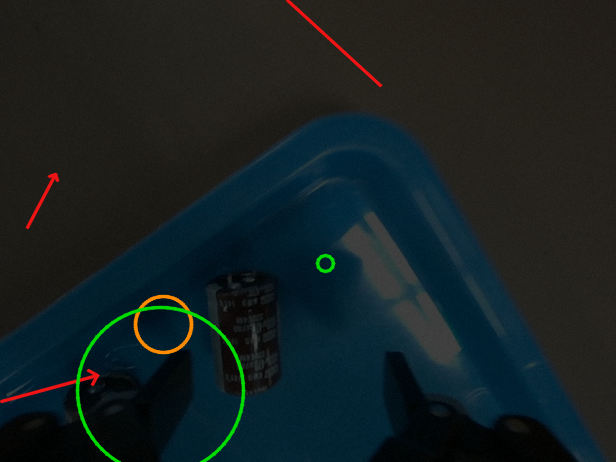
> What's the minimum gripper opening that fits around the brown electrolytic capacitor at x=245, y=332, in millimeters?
27
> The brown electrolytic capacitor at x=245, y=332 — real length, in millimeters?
50
